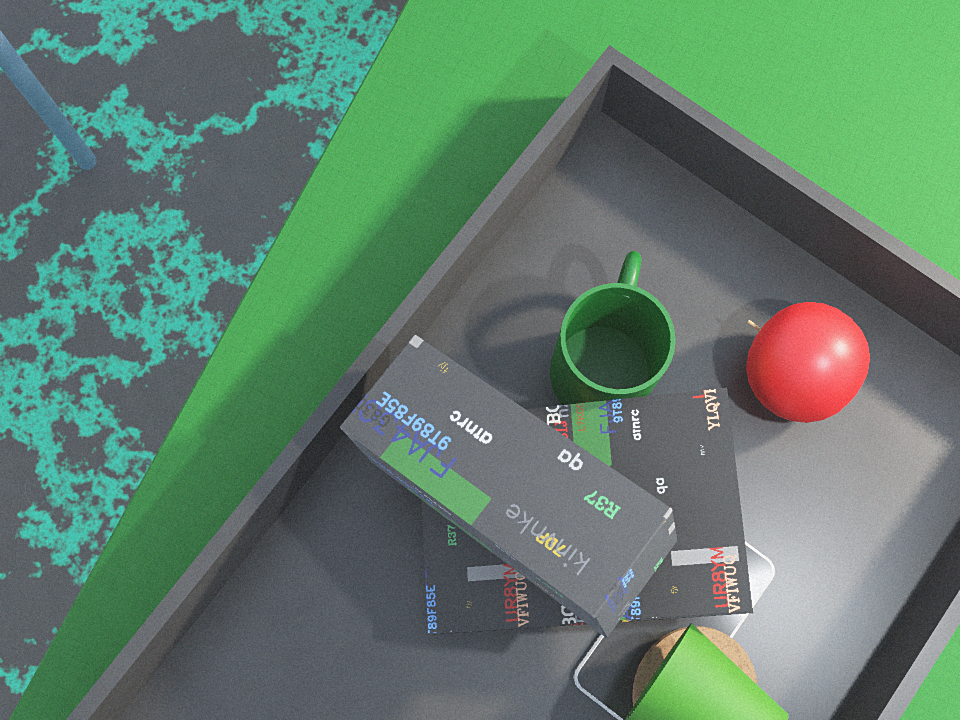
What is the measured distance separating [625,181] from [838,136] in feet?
0.549

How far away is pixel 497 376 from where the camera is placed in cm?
81.3

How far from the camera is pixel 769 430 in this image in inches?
31.74

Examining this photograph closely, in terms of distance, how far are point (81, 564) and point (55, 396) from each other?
0.817ft

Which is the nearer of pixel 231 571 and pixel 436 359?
pixel 436 359

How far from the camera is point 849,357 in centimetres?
73.9

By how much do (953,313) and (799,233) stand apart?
11.8cm

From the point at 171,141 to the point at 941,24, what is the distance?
121.9 cm

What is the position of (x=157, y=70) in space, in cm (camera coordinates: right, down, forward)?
(-50.7, -45.6, 180.3)

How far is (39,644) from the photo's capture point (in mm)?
1588

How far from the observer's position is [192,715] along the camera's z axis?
75.5 cm

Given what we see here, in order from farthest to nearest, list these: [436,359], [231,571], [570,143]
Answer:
[570,143] → [231,571] → [436,359]

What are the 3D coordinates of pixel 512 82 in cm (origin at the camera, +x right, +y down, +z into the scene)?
(2.5, -21.1, 87.3)

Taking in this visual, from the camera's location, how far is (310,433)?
72.9cm

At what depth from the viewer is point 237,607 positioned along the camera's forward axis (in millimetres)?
772

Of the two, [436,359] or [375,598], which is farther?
[375,598]

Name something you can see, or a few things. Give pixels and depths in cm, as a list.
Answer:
- mug [612, 342]: 81.6 cm

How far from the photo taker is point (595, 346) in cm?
81.5
